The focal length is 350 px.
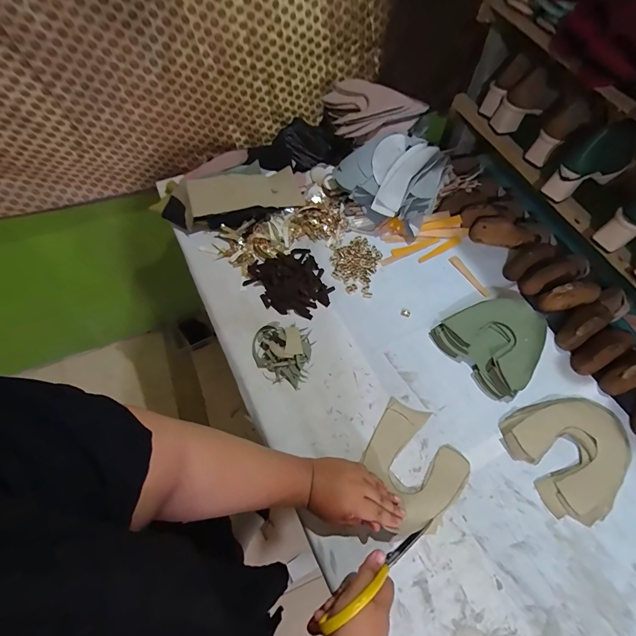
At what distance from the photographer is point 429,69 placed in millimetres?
1031

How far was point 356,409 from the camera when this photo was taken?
0.606 meters

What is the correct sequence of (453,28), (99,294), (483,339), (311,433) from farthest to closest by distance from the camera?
(99,294), (453,28), (483,339), (311,433)

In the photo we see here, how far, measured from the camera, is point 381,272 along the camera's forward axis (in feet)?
2.464

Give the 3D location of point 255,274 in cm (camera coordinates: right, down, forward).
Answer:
(-12.8, -9.1, 73.2)

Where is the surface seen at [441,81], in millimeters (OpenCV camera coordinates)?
(378, -726, 1086)

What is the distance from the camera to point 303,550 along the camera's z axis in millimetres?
1140

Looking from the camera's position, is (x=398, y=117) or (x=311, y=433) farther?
(x=398, y=117)

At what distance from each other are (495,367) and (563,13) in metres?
0.598

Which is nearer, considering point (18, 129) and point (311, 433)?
point (311, 433)

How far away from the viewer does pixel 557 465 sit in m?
0.567

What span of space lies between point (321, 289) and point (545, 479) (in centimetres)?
49.6

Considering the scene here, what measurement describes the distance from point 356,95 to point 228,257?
0.526 metres

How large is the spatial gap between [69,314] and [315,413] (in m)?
1.219

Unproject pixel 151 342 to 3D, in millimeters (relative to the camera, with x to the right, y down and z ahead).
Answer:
(-731, 106, 1550)

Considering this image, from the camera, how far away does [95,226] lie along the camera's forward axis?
41.18 inches

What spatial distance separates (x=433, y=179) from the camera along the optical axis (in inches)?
29.28

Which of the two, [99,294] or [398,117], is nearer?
[398,117]

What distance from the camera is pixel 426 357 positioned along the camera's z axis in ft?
2.152

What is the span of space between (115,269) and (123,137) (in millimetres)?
570

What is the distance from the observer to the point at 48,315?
1.307 meters

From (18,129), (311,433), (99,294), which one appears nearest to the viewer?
(311,433)

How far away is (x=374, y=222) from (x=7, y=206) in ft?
2.977
